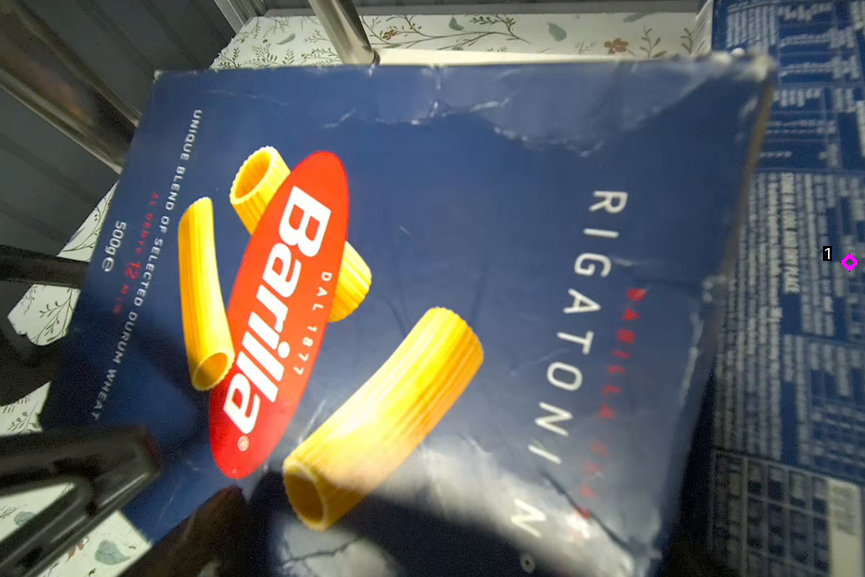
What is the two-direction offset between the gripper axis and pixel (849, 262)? Move 0.126m to the right and 0.047m up to align with pixel (849, 262).
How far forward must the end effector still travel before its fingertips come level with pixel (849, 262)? It's 0.044m.
